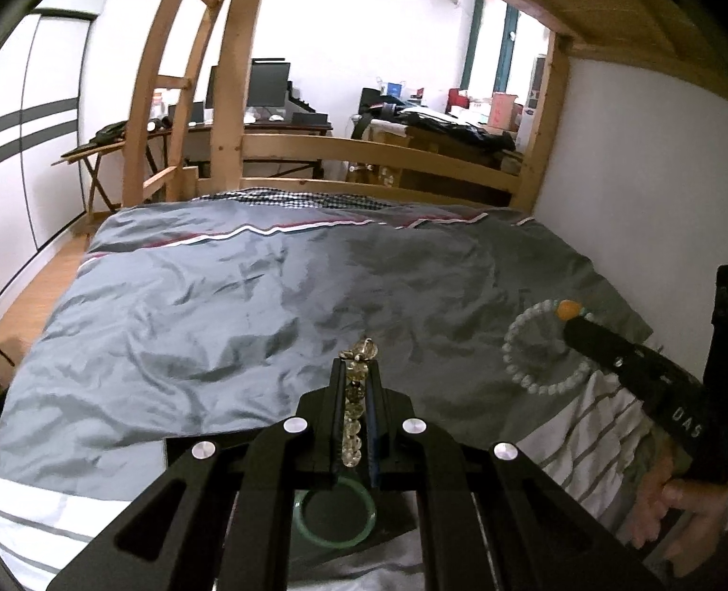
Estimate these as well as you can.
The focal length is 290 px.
Operator: What's the distance from my viewpoint to the spot at pixel (399, 66)? Answer in mm. Roughly is fine. Just the number.
Robot: 1526
Operator: Judging by depth only, is the spot at pixel (420, 133) nearer to the viewer than the spot at pixel (535, 365)? Write 1 for yes and 0 for no.
Robot: 0
Operator: Quick check: how far is the spot at pixel (550, 408) from the spot at pixel (535, 365)? Answer in mm. Roughly is fine. Just the number.
Robot: 82
Operator: What's the depth to the spot at pixel (550, 408)? Answer in mm. Roughly is fine. Just the number.
Robot: 335
Operator: Estimate how far from the lens the spot at pixel (369, 178) is. Answer in mm. Roughly is fine. Just the number.
Robot: 1609
